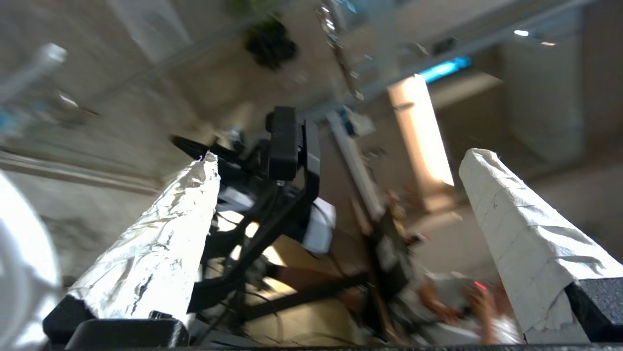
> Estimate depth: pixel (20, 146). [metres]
approximately 0.830 m
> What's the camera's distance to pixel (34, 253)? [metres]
approximately 0.519 m
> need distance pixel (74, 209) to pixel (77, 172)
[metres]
approximately 0.117 m
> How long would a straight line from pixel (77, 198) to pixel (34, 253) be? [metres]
approximately 0.586 m
